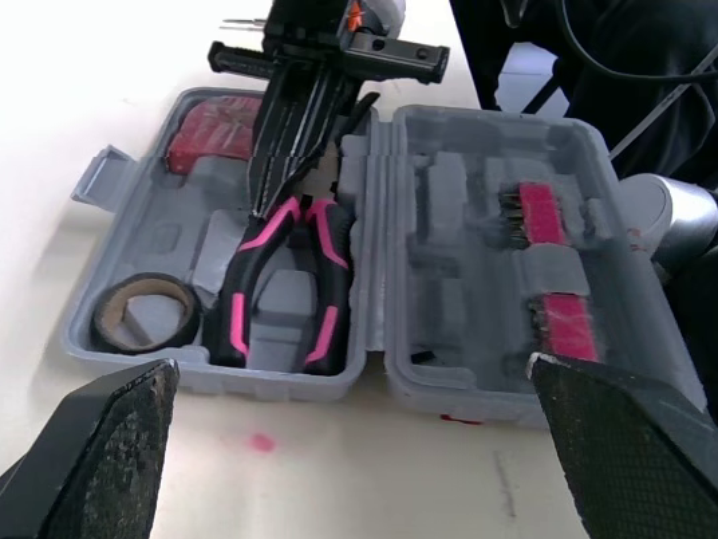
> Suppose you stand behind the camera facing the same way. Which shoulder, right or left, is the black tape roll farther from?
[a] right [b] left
[a] right
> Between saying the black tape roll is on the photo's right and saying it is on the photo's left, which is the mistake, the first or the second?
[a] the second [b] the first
[b] the first
